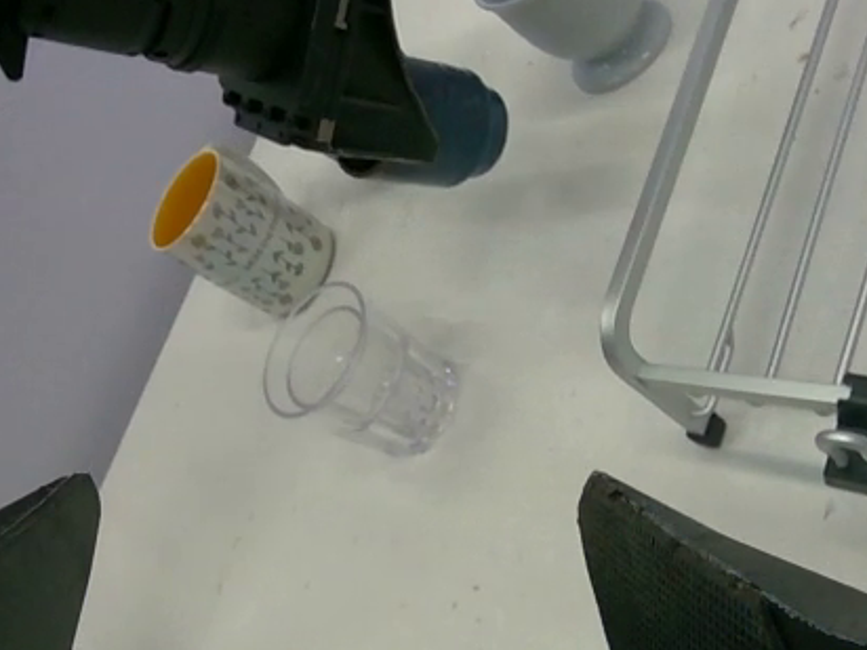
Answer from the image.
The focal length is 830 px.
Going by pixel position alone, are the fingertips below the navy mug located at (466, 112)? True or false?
True.

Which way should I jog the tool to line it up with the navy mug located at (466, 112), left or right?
Right.

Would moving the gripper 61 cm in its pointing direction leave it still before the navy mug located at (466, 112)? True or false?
False.

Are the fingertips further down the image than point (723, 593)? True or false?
False.

